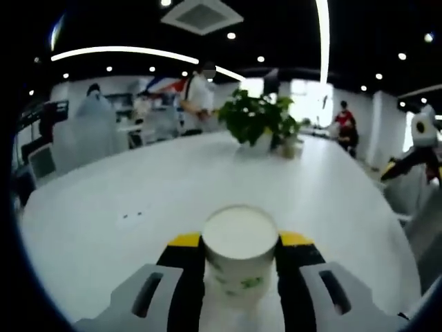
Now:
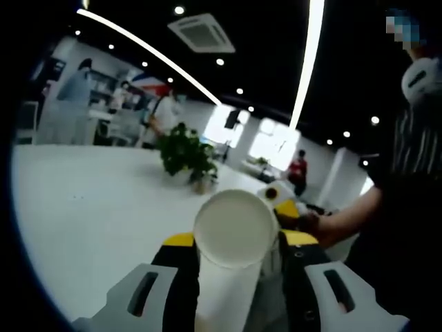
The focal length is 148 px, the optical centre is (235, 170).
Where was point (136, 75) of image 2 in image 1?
[148, 82]
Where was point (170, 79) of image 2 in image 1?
[184, 73]
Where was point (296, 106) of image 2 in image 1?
[323, 59]
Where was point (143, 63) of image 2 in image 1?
[151, 69]
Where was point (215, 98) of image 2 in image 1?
[236, 75]
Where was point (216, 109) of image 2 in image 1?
[241, 85]
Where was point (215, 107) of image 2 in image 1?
[239, 84]
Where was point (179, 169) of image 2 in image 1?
[261, 134]
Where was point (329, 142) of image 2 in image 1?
[364, 88]
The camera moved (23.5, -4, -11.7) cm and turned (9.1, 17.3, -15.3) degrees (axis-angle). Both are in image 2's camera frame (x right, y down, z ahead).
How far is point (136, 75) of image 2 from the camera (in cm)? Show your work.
In image 1: (148, 82)
Lens distortion: too large to triangulate
Depth ~ 338.1 cm
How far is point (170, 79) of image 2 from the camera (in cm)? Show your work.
In image 1: (184, 73)
Lens distortion: too large to triangulate
Depth ~ 468.4 cm
